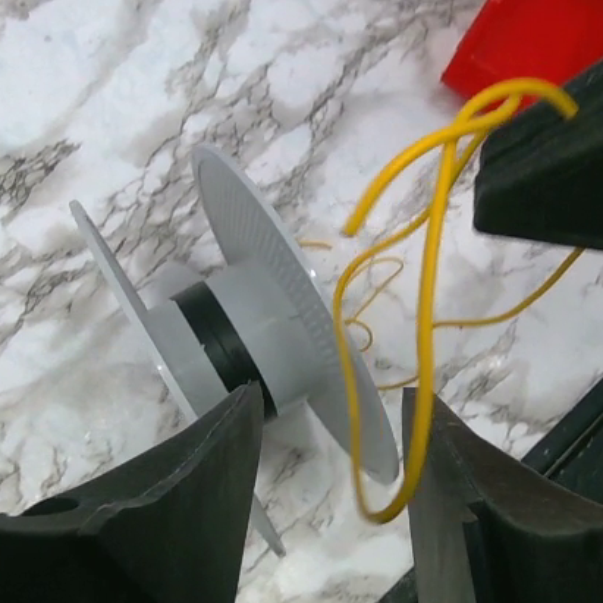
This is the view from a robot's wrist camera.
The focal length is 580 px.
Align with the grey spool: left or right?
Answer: My answer: left.
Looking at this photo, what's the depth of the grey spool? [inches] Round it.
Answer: I'd say 10 inches.
